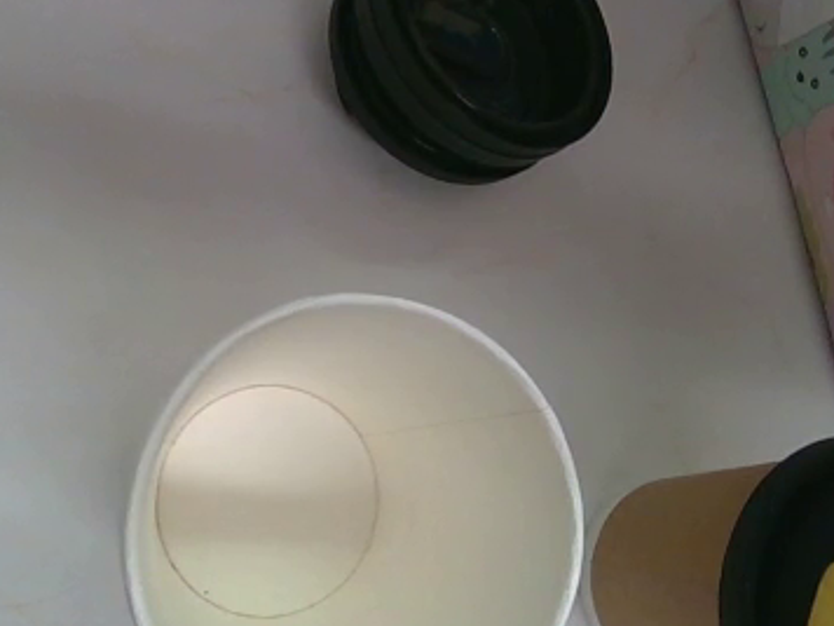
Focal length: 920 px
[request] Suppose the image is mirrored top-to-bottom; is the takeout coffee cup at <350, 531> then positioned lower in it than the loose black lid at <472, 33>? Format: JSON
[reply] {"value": "no"}
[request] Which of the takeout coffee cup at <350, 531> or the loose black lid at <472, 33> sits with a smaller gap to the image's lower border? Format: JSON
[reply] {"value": "the takeout coffee cup"}
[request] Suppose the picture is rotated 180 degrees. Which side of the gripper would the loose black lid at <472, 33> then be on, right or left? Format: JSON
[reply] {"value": "left"}
